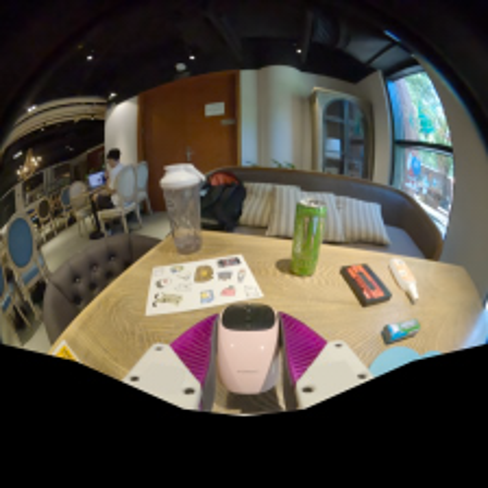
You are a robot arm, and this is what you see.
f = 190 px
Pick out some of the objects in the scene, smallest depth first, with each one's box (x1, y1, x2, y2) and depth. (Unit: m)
green beverage can: [292, 198, 327, 277]; 0.324 m
black red cassette tape: [340, 264, 392, 307]; 0.334 m
white sticker sheet: [146, 255, 264, 316]; 0.368 m
clear plastic shaker bottle: [159, 163, 205, 255]; 0.390 m
striped pillow: [335, 196, 390, 244]; 0.996 m
striped pillow: [301, 192, 344, 242]; 0.998 m
striped pillow: [266, 185, 301, 237]; 1.176 m
striped pillow: [240, 183, 274, 227]; 1.270 m
black backpack: [200, 172, 246, 231]; 1.317 m
white framed chair: [98, 166, 142, 235]; 2.149 m
laptop: [87, 172, 105, 190]; 2.228 m
white framed chair: [137, 161, 152, 213]; 2.717 m

